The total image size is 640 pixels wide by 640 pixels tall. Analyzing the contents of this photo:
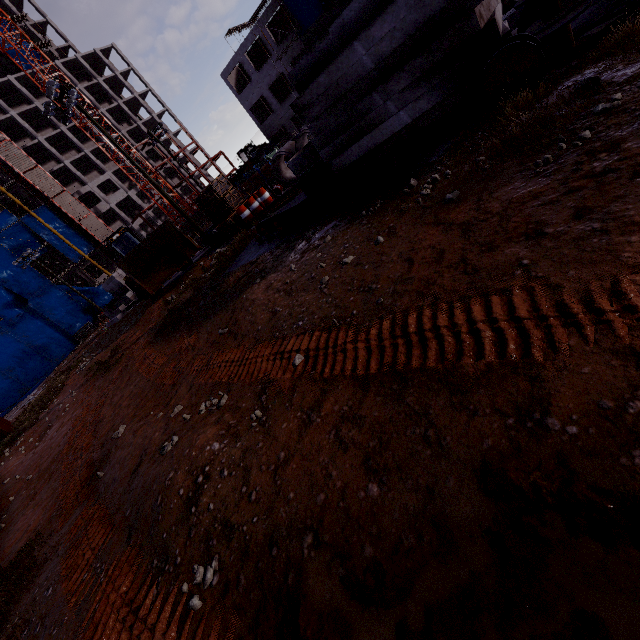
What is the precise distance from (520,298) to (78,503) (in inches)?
272

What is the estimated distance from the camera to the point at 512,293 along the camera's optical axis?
8.07 ft

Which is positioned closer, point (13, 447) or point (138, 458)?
point (138, 458)

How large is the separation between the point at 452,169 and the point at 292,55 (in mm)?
40285

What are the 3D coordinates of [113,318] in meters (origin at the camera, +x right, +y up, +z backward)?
(-18.46, 0.13, -28.61)

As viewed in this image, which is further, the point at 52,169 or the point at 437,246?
the point at 52,169

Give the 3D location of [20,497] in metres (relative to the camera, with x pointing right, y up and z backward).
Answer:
(-7.69, -4.56, -8.22)

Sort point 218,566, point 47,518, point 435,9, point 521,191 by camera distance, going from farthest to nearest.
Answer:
1. point 47,518
2. point 435,9
3. point 521,191
4. point 218,566

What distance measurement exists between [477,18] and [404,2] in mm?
1303

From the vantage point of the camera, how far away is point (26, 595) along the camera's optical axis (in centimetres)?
404

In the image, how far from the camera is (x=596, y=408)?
1.63m

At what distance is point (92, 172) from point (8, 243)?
67.3ft

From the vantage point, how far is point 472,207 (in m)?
3.96

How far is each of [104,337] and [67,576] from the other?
26.0 m

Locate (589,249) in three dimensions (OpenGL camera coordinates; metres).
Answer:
(2.01, 0.52, -2.38)

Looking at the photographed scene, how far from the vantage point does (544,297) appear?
7.54ft

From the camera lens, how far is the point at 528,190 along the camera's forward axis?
11.4 feet

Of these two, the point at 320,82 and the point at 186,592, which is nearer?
the point at 186,592

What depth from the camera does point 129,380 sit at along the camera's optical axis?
363 inches

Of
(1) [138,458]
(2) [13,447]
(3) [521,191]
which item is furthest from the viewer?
(2) [13,447]

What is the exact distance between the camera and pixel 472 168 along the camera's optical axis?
14.8ft

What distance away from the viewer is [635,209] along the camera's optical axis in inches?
95.7

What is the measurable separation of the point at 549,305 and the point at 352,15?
7191 mm
